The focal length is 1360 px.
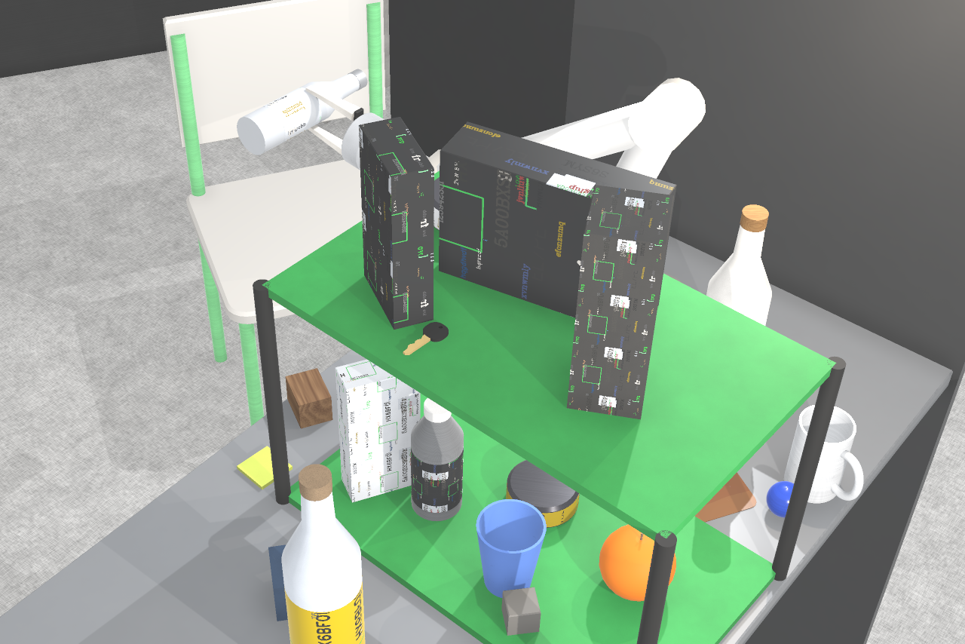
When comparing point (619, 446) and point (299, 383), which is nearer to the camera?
point (619, 446)

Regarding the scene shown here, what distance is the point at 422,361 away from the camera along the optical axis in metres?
1.312

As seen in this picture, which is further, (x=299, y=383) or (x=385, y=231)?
(x=299, y=383)

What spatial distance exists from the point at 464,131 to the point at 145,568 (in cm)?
61.4

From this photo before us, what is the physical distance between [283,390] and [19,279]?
0.758m

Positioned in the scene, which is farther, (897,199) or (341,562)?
(897,199)

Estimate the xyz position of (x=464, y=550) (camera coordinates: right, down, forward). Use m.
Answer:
(-0.020, 0.259, 1.543)

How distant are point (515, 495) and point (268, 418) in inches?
11.57

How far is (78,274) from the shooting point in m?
3.276

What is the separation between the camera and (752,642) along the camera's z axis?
7.821 feet

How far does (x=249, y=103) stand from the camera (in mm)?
2678

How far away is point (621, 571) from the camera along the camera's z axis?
1454mm

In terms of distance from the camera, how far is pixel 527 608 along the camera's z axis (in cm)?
144.3

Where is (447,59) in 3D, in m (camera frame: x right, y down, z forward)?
(-0.071, -0.533, 2.777)

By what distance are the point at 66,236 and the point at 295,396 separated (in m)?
1.907

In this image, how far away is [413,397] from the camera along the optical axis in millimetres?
1518

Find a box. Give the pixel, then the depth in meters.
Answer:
(375, 429), 1.527 meters

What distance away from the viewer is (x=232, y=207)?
273.2cm
